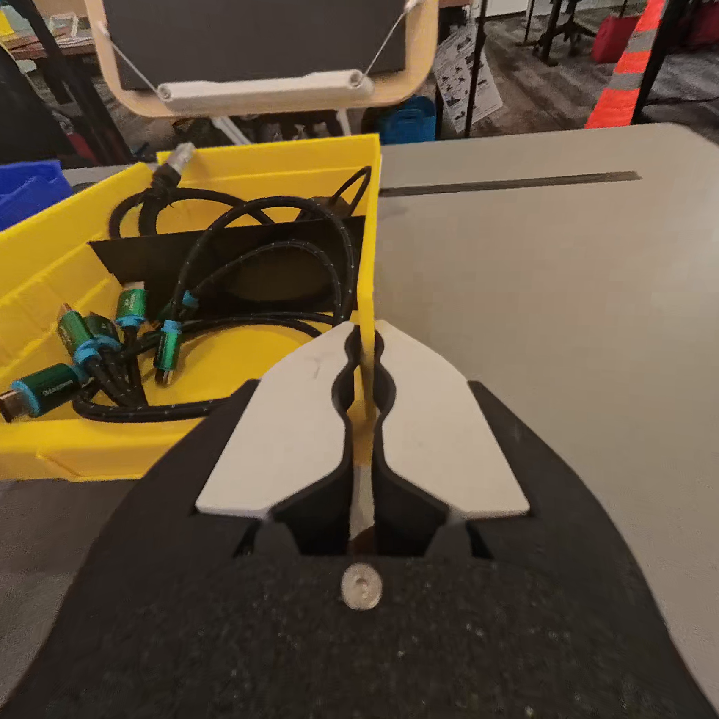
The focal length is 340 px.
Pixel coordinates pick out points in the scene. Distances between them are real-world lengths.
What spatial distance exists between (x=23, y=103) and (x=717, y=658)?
1995 millimetres

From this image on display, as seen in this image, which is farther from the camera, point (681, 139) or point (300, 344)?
point (681, 139)

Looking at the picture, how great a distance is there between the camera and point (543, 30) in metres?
4.028

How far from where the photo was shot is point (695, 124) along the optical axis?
2032 millimetres

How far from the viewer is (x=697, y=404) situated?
0.219m

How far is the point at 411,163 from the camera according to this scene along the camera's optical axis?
1.619 feet

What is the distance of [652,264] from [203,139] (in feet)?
10.000

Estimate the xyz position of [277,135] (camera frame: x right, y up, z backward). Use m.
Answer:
(-0.606, 1.662, -2.497)

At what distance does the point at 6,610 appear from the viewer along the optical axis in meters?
0.186

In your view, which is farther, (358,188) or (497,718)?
(358,188)

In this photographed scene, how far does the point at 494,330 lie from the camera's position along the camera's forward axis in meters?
0.277

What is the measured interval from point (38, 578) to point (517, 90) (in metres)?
3.810

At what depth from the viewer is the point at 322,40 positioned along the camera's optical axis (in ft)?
1.023

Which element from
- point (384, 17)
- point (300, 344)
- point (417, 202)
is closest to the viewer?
point (300, 344)

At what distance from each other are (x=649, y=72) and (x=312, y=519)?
314.6 centimetres

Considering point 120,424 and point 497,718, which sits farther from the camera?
point 120,424

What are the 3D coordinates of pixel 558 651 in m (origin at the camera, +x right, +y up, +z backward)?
(0.025, -0.037, -0.044)

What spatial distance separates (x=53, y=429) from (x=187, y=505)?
135 mm

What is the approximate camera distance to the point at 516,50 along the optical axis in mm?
3684

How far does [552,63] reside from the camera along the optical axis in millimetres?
3136

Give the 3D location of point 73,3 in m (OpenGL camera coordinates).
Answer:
(-1.541, 1.919, -1.817)

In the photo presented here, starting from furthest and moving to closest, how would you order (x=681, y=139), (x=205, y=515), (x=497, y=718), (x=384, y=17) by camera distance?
1. (x=681, y=139)
2. (x=384, y=17)
3. (x=205, y=515)
4. (x=497, y=718)

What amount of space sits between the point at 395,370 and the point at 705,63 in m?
4.638
